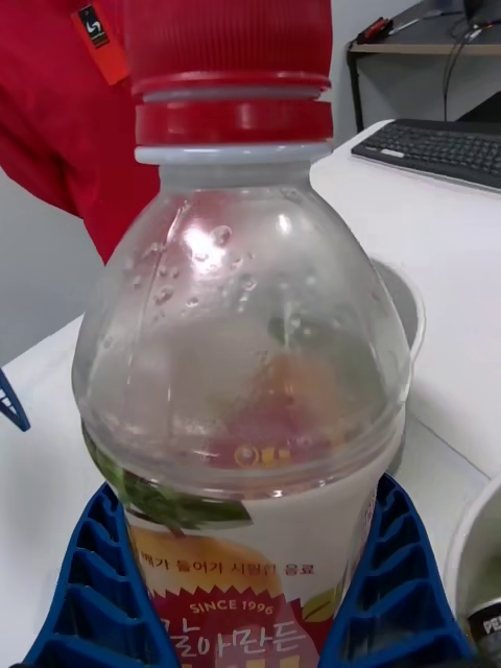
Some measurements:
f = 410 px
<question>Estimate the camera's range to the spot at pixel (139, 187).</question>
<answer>31.3 in</answer>
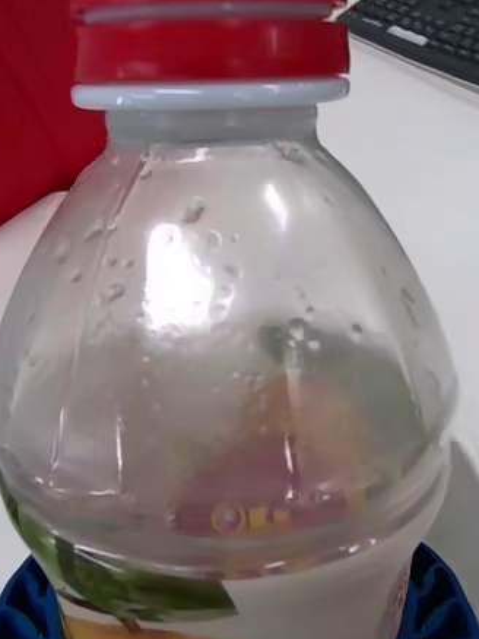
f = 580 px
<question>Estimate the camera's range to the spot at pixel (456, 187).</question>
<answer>24.5 in</answer>
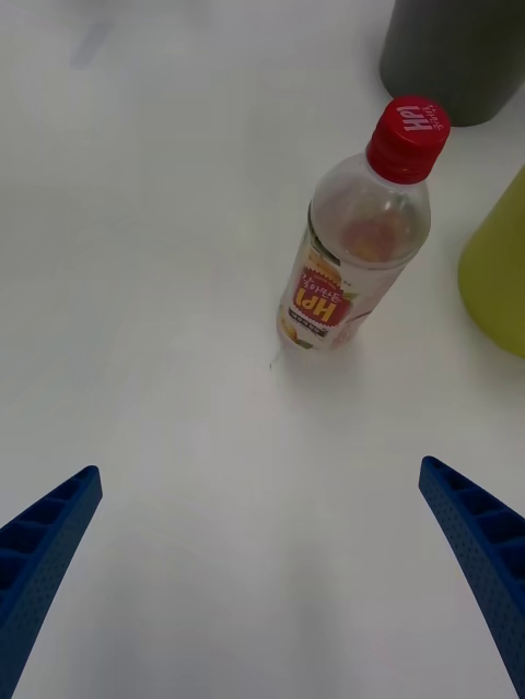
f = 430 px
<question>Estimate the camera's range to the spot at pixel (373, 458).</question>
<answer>13.1 in</answer>
